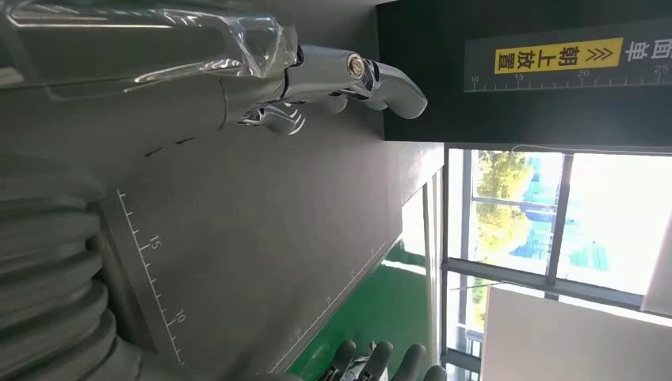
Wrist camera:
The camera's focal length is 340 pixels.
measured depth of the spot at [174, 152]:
20.6 cm.
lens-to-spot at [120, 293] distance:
19.1 cm.
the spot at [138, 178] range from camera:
19.0 cm.
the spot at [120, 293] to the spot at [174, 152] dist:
8.6 cm.
